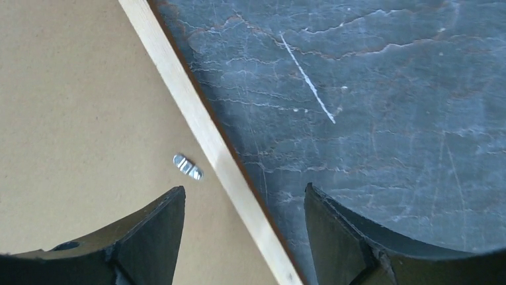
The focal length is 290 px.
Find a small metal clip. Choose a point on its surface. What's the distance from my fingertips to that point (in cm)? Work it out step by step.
Where the fingertips would meet: at (244, 192), depth: about 15.0 cm
Small metal clip: at (189, 169), depth: about 20.5 cm
Ahead = object depth - fingertip depth = 20.5 - 15.0 = 5.5 cm
Right of the fingertips: about -4.0 cm
Down from the fingertips: about -1.0 cm
Total distance = sqrt(ahead^2 + right^2 + down^2) = sqrt(5.5^2 + (-4.0)^2 + (-1.0)^2) = 6.9 cm
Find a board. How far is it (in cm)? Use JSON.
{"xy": [86, 116], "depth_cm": 20.0}
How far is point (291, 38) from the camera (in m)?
0.185
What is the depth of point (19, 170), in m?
0.210
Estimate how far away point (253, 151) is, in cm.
20.1
